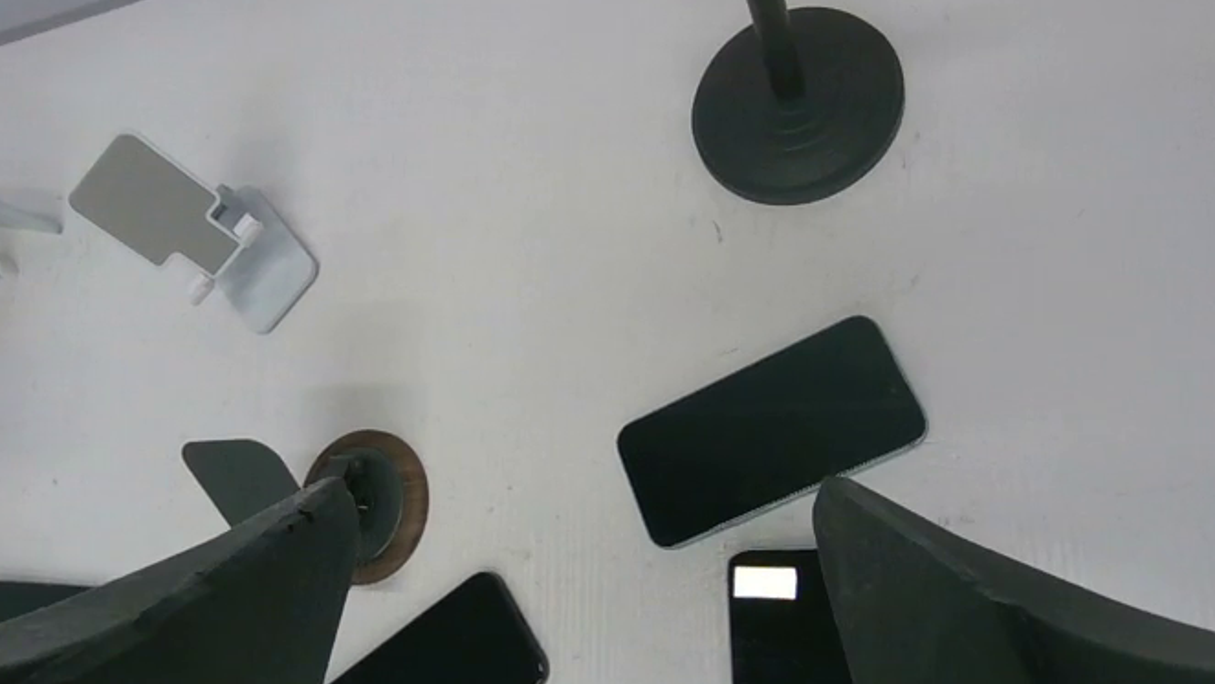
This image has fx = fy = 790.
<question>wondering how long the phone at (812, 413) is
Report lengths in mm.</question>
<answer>145mm.</answer>
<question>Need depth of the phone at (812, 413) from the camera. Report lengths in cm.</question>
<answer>38.9cm.</answer>
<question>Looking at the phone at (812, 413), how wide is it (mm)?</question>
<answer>68mm.</answer>
